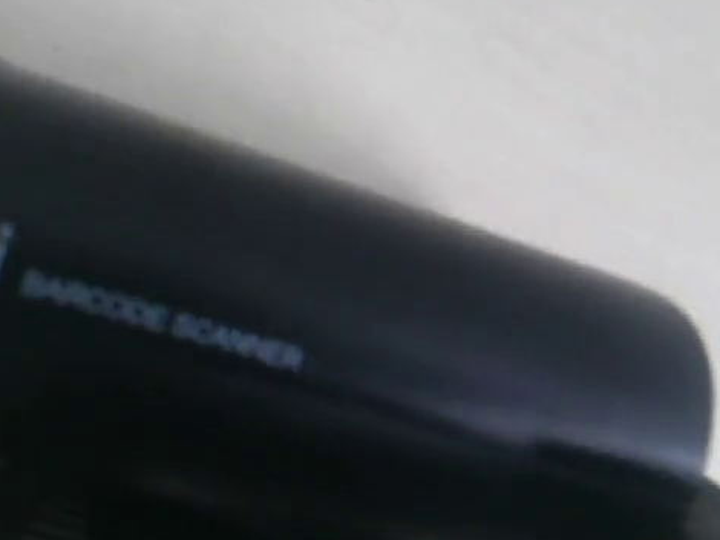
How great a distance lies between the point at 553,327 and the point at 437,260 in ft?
0.047

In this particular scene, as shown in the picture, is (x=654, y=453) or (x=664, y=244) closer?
(x=654, y=453)

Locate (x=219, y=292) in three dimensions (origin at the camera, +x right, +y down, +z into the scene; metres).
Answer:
(-0.013, 0.002, 0.070)

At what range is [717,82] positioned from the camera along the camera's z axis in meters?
0.150

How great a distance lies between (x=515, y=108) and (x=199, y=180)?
3.31 inches

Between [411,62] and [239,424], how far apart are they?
0.087 metres

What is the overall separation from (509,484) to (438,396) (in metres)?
0.012

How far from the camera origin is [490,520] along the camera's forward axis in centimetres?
7.9

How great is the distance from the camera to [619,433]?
0.080 m

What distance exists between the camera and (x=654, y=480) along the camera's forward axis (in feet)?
0.264

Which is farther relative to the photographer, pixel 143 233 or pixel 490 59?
pixel 490 59

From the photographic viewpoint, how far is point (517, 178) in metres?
0.142

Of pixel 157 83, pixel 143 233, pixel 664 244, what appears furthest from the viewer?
pixel 664 244

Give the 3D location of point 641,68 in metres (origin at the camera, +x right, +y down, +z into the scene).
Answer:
(0.054, -0.039, 0.147)

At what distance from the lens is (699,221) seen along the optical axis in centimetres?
15.0

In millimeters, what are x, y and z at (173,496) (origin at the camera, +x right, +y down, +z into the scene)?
(-19, 23, 80)

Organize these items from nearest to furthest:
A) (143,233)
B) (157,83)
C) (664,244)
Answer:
(143,233), (157,83), (664,244)

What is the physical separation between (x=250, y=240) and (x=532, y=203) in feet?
0.272

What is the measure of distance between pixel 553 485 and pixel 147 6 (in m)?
0.100

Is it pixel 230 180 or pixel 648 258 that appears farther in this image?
pixel 648 258

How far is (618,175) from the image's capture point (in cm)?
14.6

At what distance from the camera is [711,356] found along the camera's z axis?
0.151 metres

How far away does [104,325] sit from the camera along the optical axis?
0.221 feet
